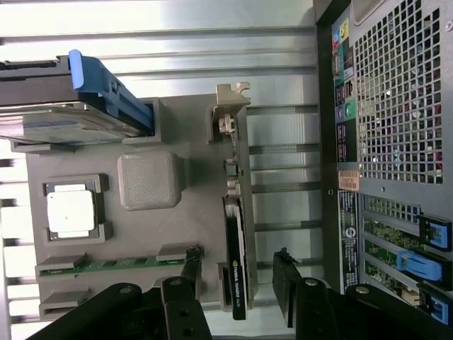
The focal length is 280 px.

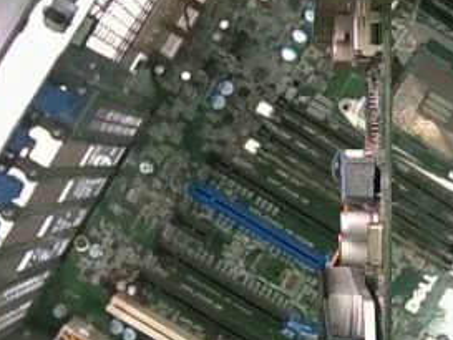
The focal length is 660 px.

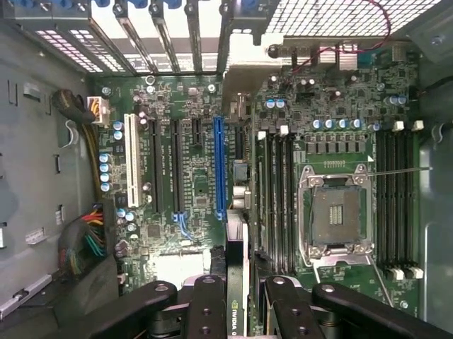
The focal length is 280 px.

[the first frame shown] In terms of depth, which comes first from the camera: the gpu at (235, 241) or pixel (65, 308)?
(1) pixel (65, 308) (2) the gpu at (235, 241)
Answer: 2
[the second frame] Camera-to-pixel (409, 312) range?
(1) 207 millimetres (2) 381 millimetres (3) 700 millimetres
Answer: 2
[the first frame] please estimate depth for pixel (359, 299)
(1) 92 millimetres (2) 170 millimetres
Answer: 1
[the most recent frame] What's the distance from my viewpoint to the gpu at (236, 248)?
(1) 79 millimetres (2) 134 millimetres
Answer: 2
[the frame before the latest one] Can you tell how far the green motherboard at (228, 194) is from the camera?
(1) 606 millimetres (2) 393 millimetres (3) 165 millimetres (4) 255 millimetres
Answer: 2
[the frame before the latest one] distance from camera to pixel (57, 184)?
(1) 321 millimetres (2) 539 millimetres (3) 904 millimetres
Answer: 1
